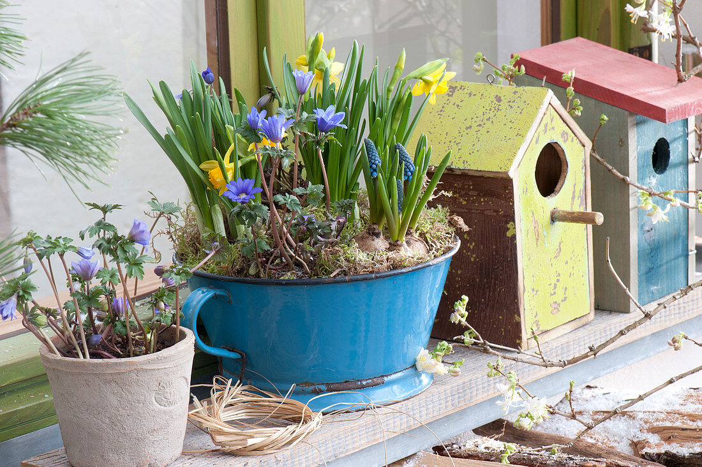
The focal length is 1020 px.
How far does the camera sit from the yellow birdhouse near (x=515, y=212)?
A) 1066 mm
B) 609 mm
-> A
dist the yellow birdhouse near (x=515, y=212) to the terracotta pot near (x=124, y=405)?
A) 125 mm
B) 455 mm
C) 66 mm
D) 239 mm
-> B
Looking at this photo, what's the depth of the terracotta pot?
A) 837 mm
B) 1832 mm
-> A
In three-dimensional space, how far apart are the surface at (x=532, y=135) and the raffia straw bundle near (x=251, y=418)?
A) 635 mm
B) 415 mm
C) 969 mm
-> B
